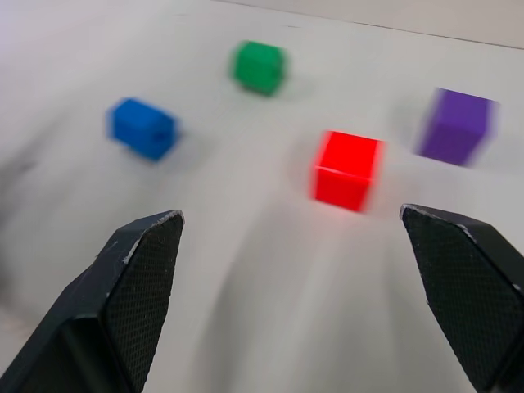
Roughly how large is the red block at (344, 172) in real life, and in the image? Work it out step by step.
Real span ≈ 3.8 cm
Edges: (336, 205), (354, 135)
Span in the image = √((354 − 336)² + (205 − 135)²) = 72 px
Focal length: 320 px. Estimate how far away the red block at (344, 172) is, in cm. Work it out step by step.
Distance = focal length × real span / span in the image = 320 × 3.8 / 72 = 16.9 cm
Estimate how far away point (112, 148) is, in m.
0.208
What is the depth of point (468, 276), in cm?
7.0
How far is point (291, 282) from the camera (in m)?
0.151
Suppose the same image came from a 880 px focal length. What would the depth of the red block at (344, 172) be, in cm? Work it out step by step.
Distance = focal length × real span / span in the image = 880 × 3.8 / 72 = 46.4 cm
